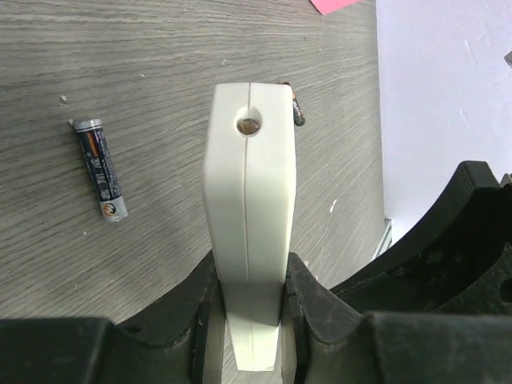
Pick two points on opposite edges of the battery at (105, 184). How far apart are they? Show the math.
True span ≈ 4.1 cm
Edges: (86, 120), (116, 221)
Apparent span = √((116 − 86)² + (221 − 120)²) = 105 px
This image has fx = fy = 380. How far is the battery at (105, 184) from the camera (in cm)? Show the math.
Depth = focal length × true span / apparent span = 380 × 4.1 / 105 = 14.8 cm
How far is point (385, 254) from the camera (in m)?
0.180
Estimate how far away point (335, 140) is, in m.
0.436
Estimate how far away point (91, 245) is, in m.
0.158
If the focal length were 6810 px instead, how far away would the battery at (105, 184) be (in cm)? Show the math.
Depth = focal length × true span / apparent span = 6810 × 4.1 / 105 = 265.9 cm
